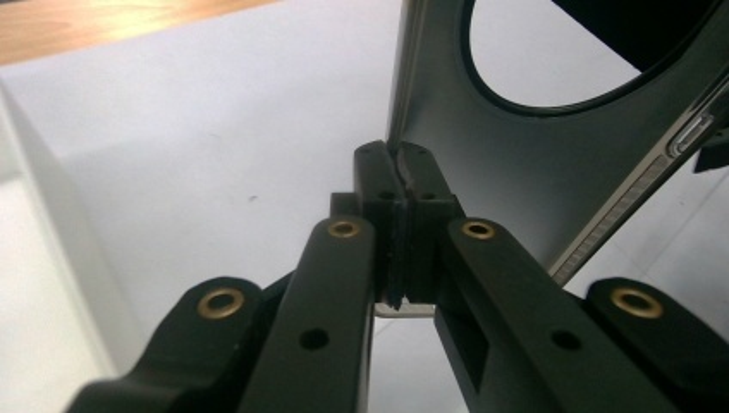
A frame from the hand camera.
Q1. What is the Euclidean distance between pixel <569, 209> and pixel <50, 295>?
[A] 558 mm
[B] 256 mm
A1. B

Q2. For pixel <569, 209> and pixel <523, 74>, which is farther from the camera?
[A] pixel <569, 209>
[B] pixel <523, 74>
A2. B

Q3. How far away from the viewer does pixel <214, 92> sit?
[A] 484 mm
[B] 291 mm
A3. B

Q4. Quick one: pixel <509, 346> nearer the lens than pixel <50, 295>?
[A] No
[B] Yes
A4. B

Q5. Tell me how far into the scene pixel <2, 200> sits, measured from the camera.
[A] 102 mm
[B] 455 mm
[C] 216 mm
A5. C

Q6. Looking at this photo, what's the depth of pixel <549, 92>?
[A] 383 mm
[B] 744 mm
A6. A

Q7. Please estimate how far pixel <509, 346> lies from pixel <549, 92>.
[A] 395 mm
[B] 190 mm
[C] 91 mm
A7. A

